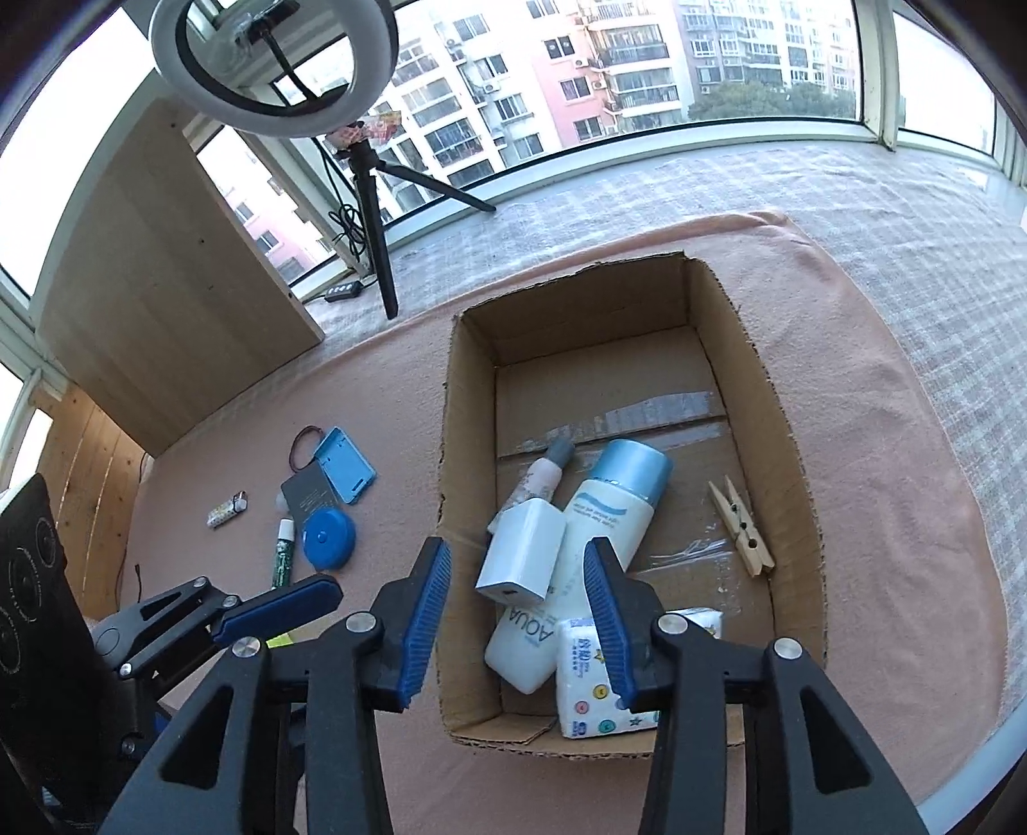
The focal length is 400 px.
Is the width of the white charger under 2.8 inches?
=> yep
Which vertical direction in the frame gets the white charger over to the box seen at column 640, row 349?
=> up
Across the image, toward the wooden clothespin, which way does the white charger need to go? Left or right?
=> right
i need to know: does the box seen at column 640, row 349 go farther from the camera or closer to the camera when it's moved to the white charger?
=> closer
